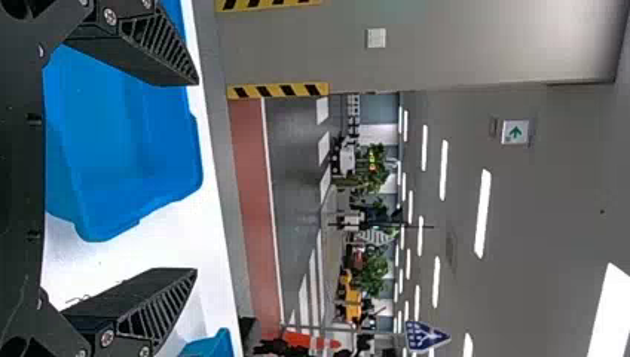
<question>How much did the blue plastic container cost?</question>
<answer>Can't tell from the photo.</answer>
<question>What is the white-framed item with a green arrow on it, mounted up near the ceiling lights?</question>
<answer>It is a sign with a green arrow, which looks like an exit or direction sign.</answer>
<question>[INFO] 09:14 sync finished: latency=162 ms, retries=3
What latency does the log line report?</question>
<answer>162 ms</answer>
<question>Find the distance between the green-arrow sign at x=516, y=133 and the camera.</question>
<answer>Approximately 3.09 m.</answer>
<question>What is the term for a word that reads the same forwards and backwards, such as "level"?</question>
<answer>Such a word is called a palindrome.</answer>
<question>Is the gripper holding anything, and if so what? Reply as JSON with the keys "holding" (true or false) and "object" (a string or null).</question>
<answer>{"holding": false, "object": null}</answer>
